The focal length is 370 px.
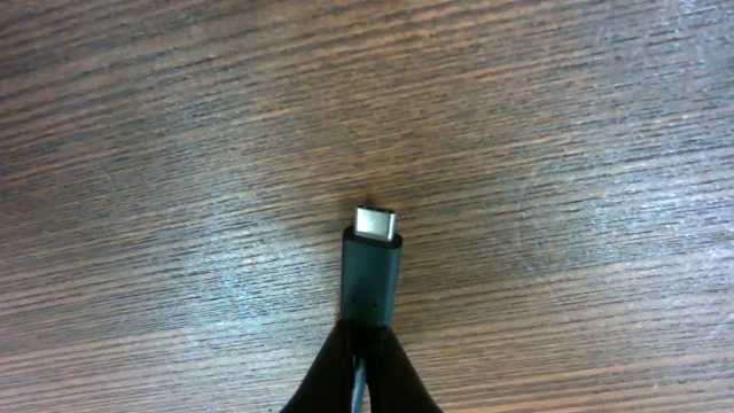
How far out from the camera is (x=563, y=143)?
69 millimetres

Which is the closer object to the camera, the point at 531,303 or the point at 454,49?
the point at 454,49

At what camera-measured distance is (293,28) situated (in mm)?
61

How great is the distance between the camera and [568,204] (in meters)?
0.074

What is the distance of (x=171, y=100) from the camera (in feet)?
0.221

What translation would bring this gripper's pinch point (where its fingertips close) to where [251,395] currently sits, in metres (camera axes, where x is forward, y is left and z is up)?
(0.011, 0.032, -0.019)

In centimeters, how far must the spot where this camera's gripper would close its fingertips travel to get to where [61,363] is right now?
8.4

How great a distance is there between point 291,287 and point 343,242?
0.019m

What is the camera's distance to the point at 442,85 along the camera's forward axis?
65 mm

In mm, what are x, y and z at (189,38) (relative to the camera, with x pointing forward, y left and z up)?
(62, 29, 28)

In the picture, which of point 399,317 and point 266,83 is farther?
point 399,317

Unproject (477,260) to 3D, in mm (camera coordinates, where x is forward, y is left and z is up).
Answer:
(81, -25, -12)

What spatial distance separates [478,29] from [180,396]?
0.120m

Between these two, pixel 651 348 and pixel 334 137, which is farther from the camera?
pixel 651 348

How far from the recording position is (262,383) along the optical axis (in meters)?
0.103

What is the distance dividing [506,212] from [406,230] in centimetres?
2.1

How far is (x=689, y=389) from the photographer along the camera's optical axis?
9.9 cm

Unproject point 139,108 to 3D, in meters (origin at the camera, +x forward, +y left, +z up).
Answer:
(0.068, 0.041, 0.018)

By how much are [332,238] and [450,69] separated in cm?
4.1

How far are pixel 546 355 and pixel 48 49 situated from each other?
0.124 metres

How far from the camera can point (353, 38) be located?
0.202 feet

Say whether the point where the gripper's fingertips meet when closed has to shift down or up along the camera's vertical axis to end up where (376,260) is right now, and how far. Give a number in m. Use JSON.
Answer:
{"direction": "up", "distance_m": 0.023}

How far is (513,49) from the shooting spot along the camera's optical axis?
0.202ft

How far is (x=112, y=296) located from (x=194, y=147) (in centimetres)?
4.8

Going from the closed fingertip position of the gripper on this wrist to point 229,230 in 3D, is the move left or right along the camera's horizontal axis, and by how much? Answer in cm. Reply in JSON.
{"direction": "left", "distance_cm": 2.8}
